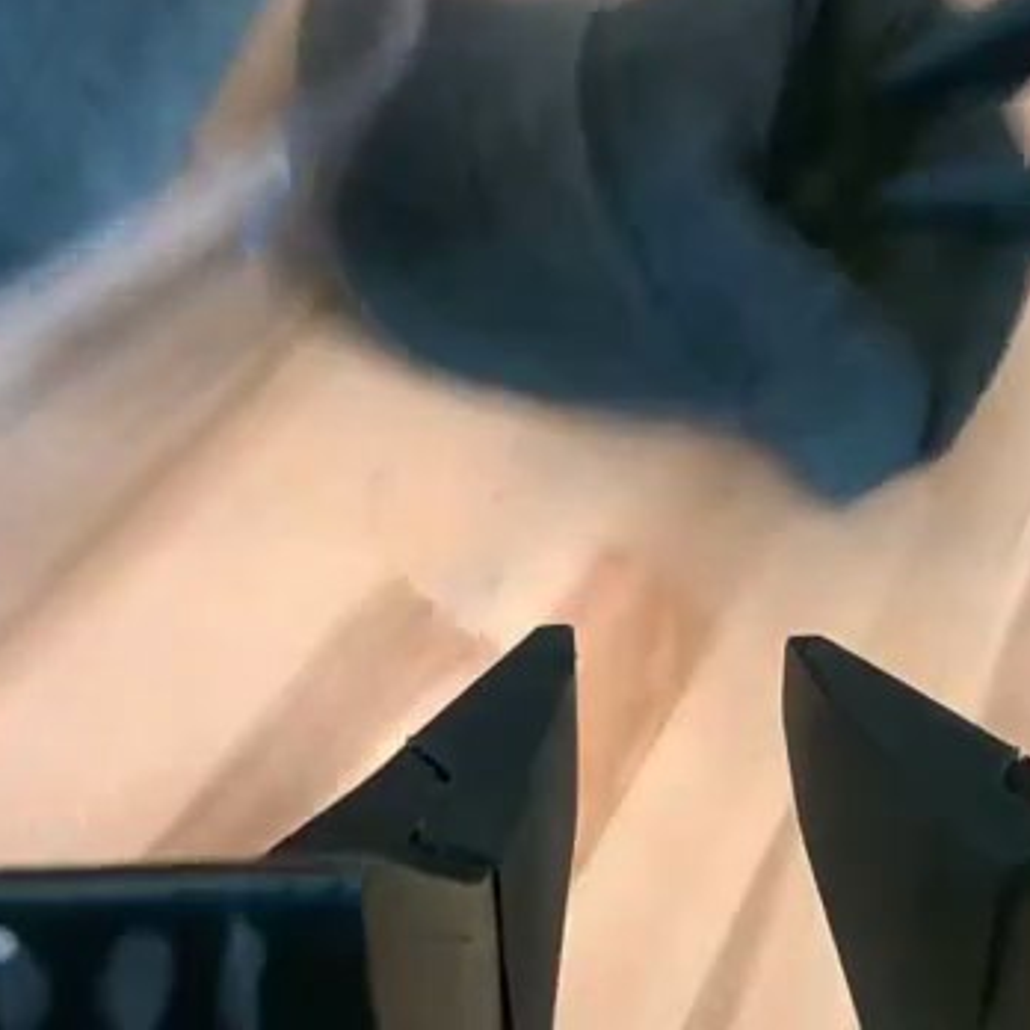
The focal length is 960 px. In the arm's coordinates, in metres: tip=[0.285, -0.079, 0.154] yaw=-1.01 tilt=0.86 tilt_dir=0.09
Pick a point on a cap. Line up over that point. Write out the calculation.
Cap: at (631, 235)
Spot straight below the gripper: (359, 795)
Gap right in the image ~ 0.045 m
Gap up in the image ~ 0.143 m
Image right, in the arm's axes = (cos(yaw), sin(yaw)) = (cos(-1.01), sin(-1.01)) = (0.532, -0.847)
Image up, in the arm's axes = (-sin(yaw), cos(yaw)) = (0.847, 0.532)
Move = gap right * image right + gap up * image up = 0.045 * (0.532, -0.847) + 0.143 * (0.847, 0.532) = (0.145, 0.038) m
New position = tip + move = (0.285, -0.079) + (0.145, 0.038) = (0.430, -0.041) m
Distance to move = sqrt(0.145**2 + 0.038**2) = 0.150 m
Lined up before the move (within 0.02 m)? 0.150 >= 0.02, so no
